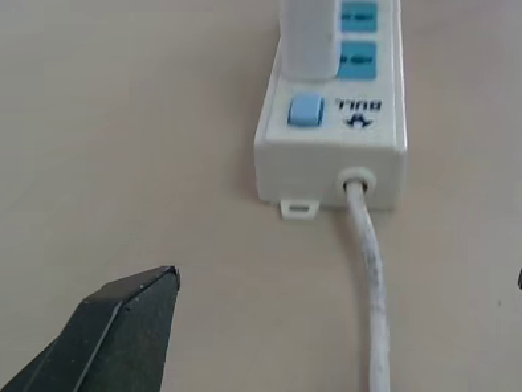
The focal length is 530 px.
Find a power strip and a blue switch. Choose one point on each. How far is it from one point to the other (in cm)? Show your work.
Power strip: pixel (329, 133), depth ≈ 19.8 cm
Blue switch: pixel (308, 105), depth ≈ 20.5 cm
Gap in the image plane ≈ 1.5 cm
Depth gap = 20.5 − 19.8 = 0.7 cm
Total distance = √(gap in the image plane² + depth gap²) = √(1.5² + 0.7²) = 1.7 cm
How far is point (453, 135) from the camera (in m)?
0.25
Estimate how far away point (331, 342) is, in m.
0.18
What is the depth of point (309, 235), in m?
0.21
